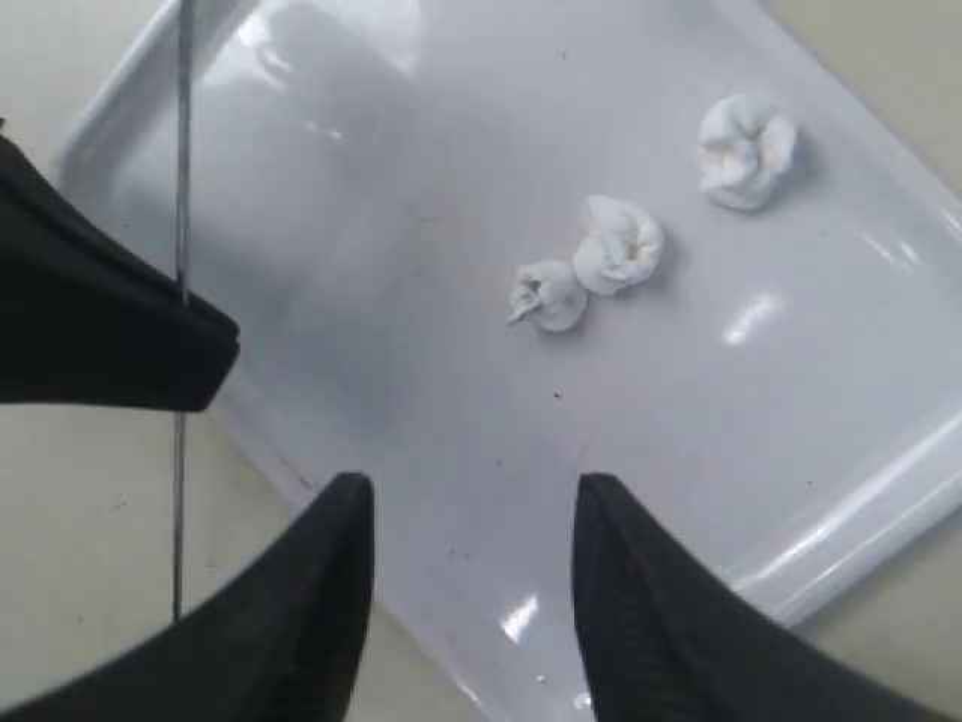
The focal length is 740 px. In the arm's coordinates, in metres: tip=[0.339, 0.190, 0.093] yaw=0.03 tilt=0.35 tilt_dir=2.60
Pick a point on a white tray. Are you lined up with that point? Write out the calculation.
White tray: pixel (450, 149)
Spot straight below the gripper: (575, 385)
Error right in the image ≈ -0.040 m
Error up in the image ≈ 0.067 m
Image right, in the arm's axes = (cos(yaw), sin(yaw)) = (cos(0.03), sin(0.03)) = (1.000, 0.030)
Image up, in the arm's axes = (-sin(yaw), cos(yaw)) = (-0.030, 1.000)
Move = error right × image right + error up × image up = -0.040 × (1.000, 0.030) + 0.067 × (-0.030, 1.000) = (-0.042, 0.066) m
Goal = tip + move = (0.339, 0.190) + (-0.042, 0.066) = (0.297, 0.256) m
Length of the move = √((-0.042)² + 0.066²) = 0.078 m
Lined up (within 0.02 m)? 0.078 ≥ 0.02, so no
